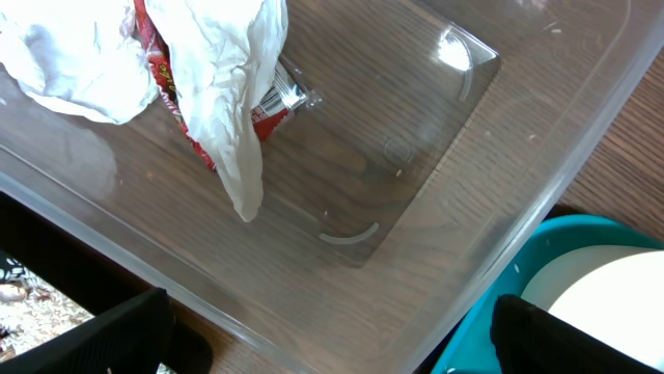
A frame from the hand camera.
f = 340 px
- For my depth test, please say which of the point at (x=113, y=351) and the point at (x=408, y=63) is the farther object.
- the point at (x=408, y=63)
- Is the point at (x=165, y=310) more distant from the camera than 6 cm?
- yes
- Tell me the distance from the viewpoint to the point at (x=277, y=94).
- 20 cm
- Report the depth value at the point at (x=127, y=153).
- 22 cm
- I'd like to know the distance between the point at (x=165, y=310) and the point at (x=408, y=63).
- 18 cm
